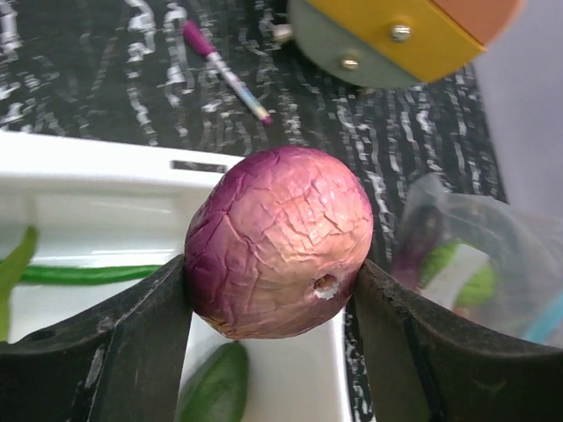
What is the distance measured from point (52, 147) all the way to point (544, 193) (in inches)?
34.13

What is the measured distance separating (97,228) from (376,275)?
9.84 inches

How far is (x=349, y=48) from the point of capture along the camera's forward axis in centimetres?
45.8

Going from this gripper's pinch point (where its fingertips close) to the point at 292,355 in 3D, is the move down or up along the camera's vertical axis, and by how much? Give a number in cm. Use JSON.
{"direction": "down", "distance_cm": 9.6}

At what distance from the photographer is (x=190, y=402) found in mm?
303

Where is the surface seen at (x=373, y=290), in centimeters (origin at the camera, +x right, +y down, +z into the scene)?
(2.8, 2.4, 11.4)

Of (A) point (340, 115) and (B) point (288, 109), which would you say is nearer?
(B) point (288, 109)

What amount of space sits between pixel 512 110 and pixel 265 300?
2.882 ft

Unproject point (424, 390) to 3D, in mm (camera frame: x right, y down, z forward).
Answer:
(28, 35, 74)

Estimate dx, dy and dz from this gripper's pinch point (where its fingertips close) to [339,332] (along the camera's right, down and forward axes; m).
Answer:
(0.045, 0.068, 0.125)

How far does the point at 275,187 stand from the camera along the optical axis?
11.6 centimetres

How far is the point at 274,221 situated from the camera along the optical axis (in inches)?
4.42

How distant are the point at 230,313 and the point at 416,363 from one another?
6.0 cm

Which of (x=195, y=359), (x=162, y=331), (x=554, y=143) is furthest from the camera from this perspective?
(x=554, y=143)

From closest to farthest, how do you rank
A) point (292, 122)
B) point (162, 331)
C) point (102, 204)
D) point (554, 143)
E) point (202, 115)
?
point (162, 331)
point (102, 204)
point (202, 115)
point (292, 122)
point (554, 143)

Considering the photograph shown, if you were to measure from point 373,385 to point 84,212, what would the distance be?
227 mm

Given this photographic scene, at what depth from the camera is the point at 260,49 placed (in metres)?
0.475

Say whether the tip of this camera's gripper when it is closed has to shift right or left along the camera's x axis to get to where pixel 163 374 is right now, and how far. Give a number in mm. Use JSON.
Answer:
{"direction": "left", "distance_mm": 30}

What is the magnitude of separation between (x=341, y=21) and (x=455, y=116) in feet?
1.327

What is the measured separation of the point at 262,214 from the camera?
113 mm

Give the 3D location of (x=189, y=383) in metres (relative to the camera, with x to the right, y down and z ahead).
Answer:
(-0.079, 0.149, 0.323)

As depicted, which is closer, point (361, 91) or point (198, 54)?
point (198, 54)

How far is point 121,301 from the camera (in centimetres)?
9.5

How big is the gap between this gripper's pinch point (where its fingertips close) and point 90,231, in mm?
213

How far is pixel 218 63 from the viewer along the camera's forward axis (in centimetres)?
42.6

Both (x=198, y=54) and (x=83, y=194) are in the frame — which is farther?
(x=198, y=54)

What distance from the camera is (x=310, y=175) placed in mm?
120
